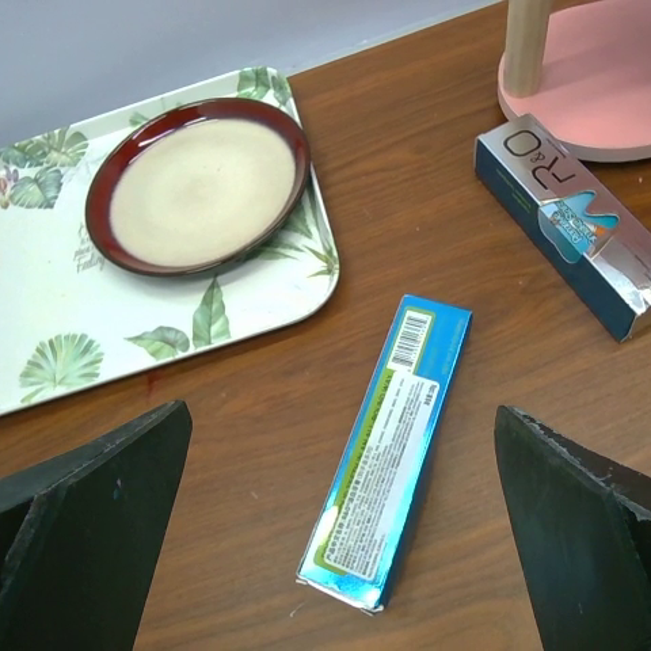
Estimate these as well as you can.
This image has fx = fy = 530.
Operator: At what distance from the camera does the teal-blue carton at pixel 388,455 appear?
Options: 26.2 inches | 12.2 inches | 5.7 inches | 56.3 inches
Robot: 12.2 inches
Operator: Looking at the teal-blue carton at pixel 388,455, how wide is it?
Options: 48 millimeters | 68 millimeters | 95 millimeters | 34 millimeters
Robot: 48 millimeters
